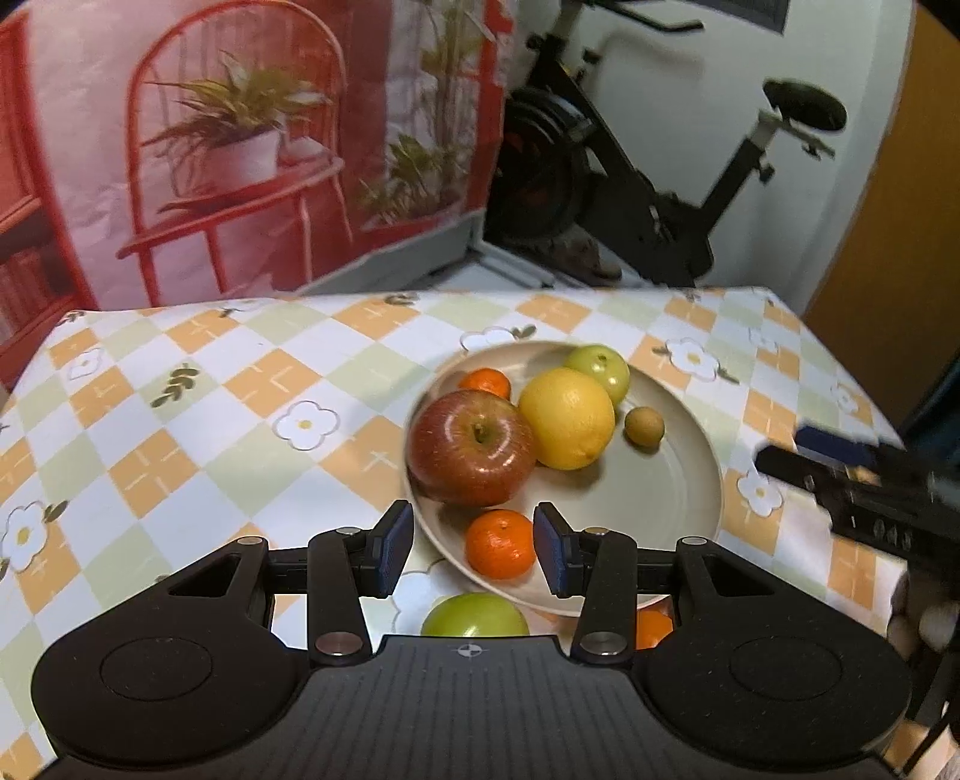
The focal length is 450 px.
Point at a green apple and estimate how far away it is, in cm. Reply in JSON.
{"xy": [468, 613], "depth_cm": 17.2}
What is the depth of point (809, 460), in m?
0.18
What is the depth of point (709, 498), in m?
0.24
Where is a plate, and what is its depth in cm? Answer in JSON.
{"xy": [661, 497], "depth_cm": 26.3}
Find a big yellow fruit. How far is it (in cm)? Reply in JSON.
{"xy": [568, 410], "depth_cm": 23.7}
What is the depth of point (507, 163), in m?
1.18
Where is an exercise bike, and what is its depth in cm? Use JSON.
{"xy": [545, 188], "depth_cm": 116.7}
